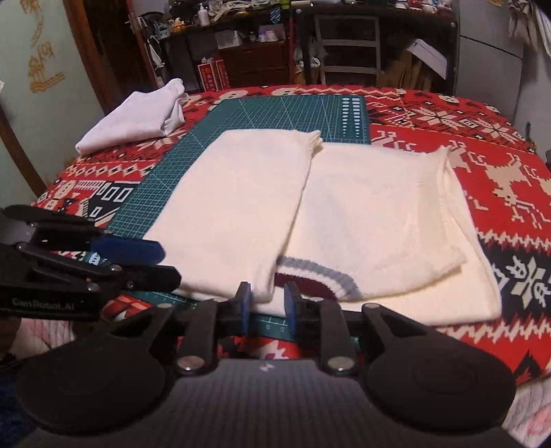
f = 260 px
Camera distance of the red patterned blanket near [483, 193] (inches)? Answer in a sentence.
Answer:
Along the camera's viewing axis, the red patterned blanket near [483, 193] is 8.7 inches out.
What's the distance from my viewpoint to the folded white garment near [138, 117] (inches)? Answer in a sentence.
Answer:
The camera depth at the folded white garment near [138, 117] is 17.9 inches.
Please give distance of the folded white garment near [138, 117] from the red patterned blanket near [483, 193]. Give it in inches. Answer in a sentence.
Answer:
In the real scene, the folded white garment near [138, 117] and the red patterned blanket near [483, 193] are separated by 23.9 inches, point to point.
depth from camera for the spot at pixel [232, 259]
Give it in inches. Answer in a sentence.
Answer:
The estimated depth of the spot at pixel [232, 259] from the camera is 7.4 inches.
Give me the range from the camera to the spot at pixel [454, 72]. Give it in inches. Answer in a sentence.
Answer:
The distance from the camera to the spot at pixel [454, 72] is 41.3 inches.
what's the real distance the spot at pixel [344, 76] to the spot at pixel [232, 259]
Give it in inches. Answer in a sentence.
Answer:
The distance of the spot at pixel [344, 76] from the spot at pixel [232, 259] is about 74.8 inches.
